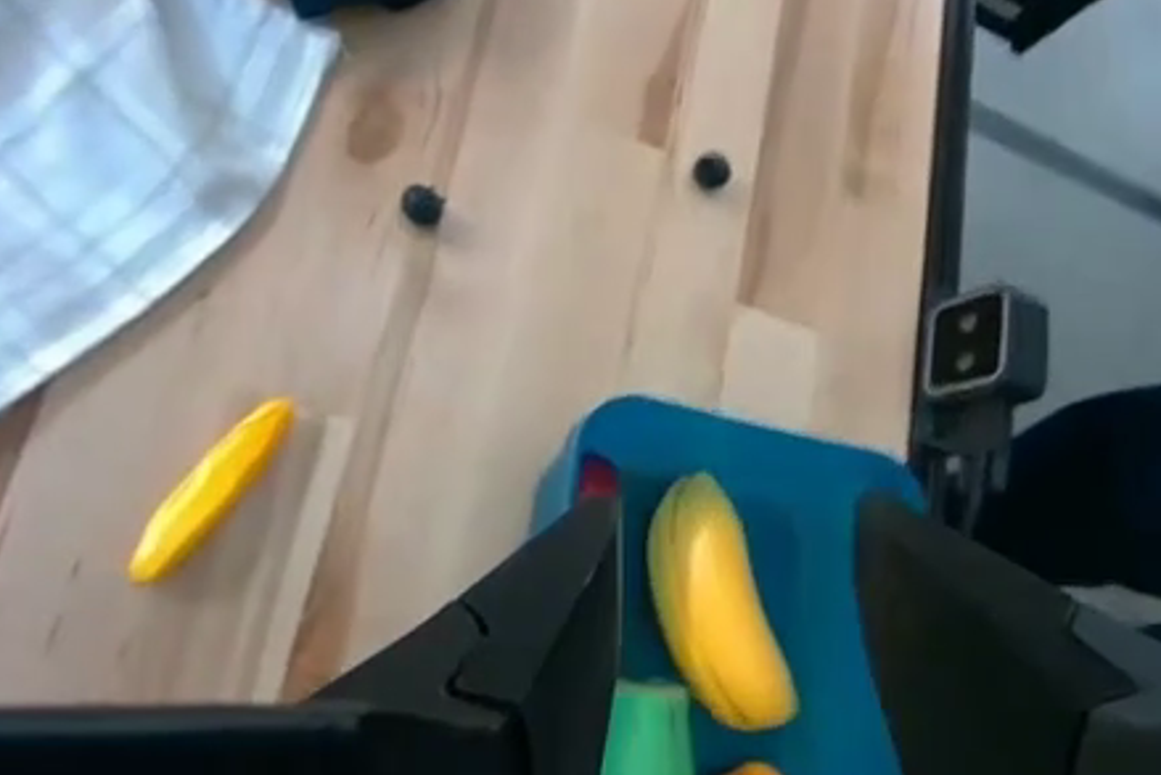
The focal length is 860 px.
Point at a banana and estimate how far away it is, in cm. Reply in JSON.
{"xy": [725, 649], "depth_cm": 29.2}
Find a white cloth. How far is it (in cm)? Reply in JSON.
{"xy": [72, 88], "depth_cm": 27.2}
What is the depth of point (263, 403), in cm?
28.1
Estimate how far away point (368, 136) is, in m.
0.315
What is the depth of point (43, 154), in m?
0.267
